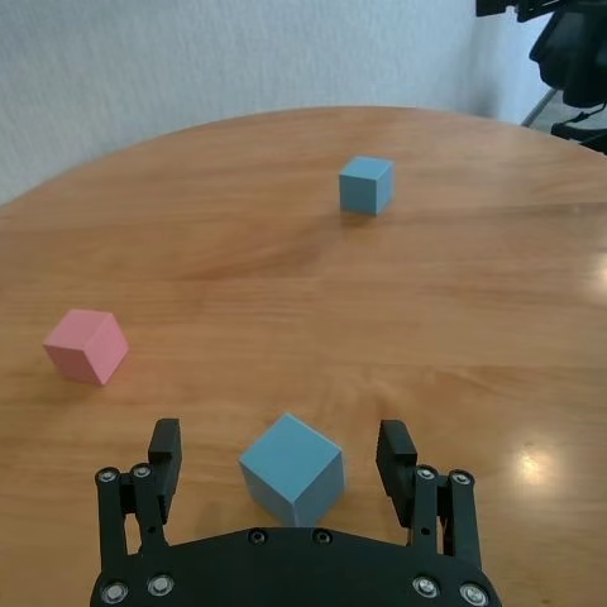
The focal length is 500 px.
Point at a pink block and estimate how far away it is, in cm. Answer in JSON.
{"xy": [86, 345], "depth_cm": 26.9}
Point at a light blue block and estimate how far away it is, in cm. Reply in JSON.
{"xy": [291, 469], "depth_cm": 19.1}
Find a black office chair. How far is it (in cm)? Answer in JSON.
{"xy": [596, 65], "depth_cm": 131.8}
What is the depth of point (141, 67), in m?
0.58
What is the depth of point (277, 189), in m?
0.43
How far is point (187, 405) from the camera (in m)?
0.26
